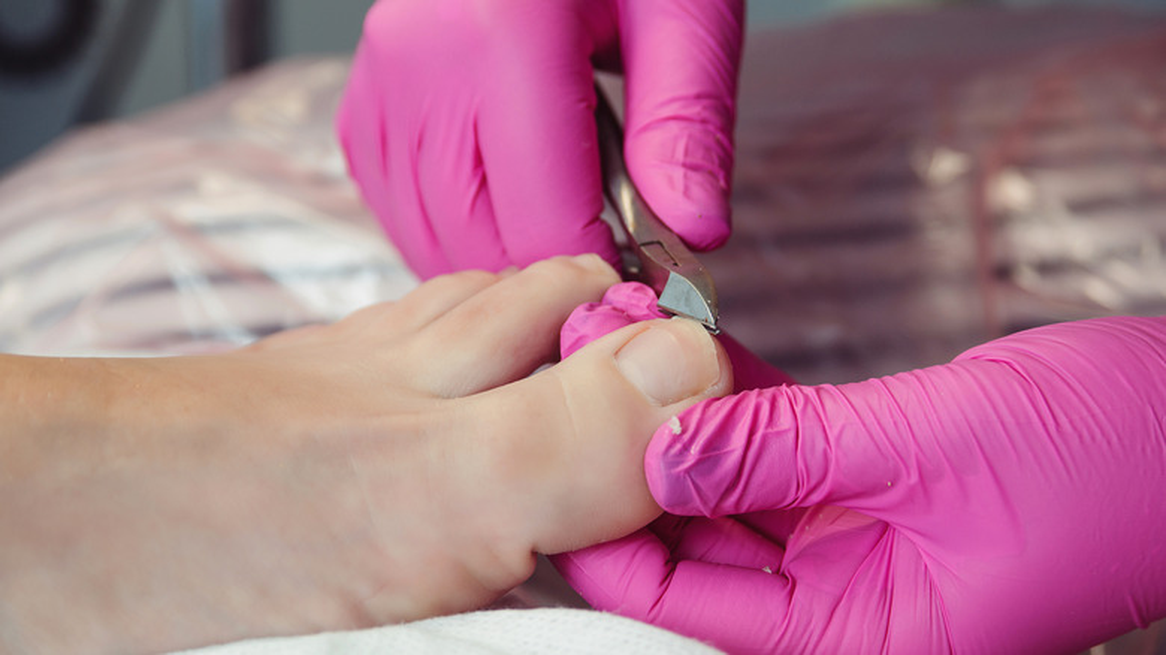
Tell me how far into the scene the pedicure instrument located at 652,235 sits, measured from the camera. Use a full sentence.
From where the picture was taken, the pedicure instrument located at 652,235 is about 23.4 centimetres away.
